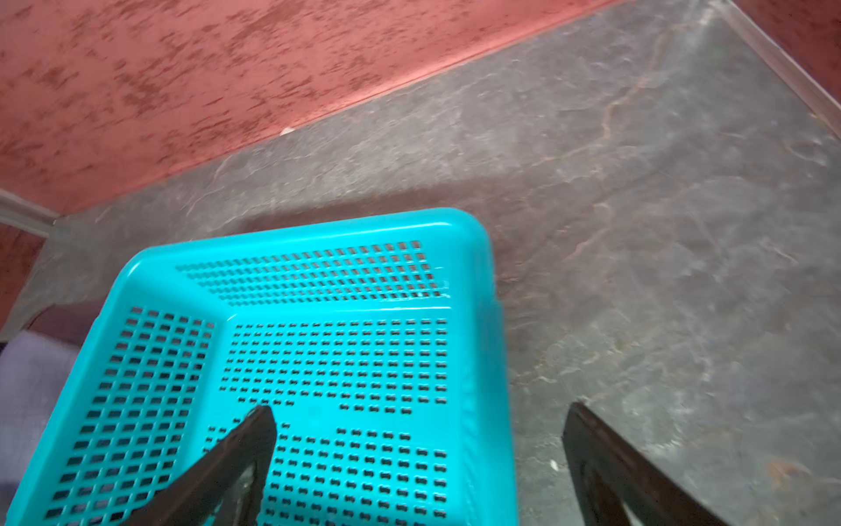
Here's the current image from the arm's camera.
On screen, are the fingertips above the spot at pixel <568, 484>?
Yes
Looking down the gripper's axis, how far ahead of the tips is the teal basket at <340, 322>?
189 mm
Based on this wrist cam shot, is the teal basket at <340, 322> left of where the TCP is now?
Yes
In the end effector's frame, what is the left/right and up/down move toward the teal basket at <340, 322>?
82 mm left and 110 mm down
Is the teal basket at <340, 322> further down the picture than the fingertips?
No
